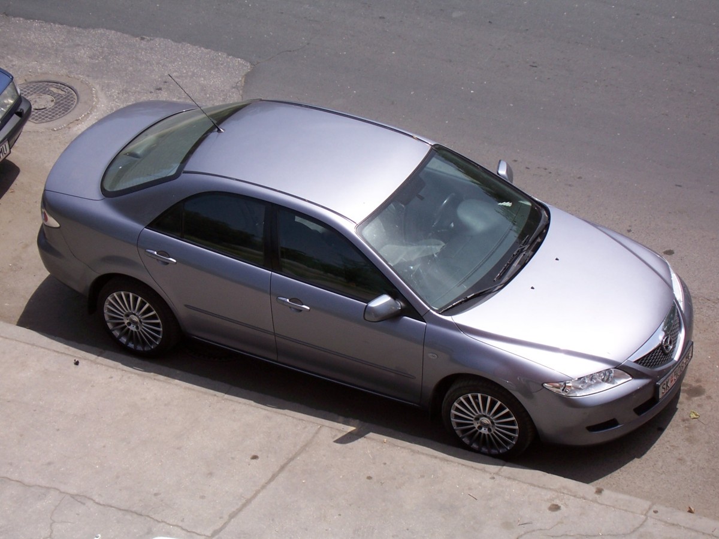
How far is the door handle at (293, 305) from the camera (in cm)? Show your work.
Edges: (276, 298), (310, 310)
Actual size ≈ 23.5 cm
Size in the image = √((310 - 276)² + (310 - 298)²) = 36 px
Focal length ≈ 3020 px
Distance from the camera = focal length × actual size / size in the image = 3020 × 23.5 / 36 = 1971.4 cm
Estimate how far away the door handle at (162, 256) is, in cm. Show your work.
Edges: (144, 251), (176, 263)
Actual size ≈ 22.7 cm
Size in the image = √((176 - 144)² + (263 - 251)²) = 34 px
Distance from the camera = focal length × actual size / size in the image = 3020 × 22.7 / 34 = 2016.3 cm
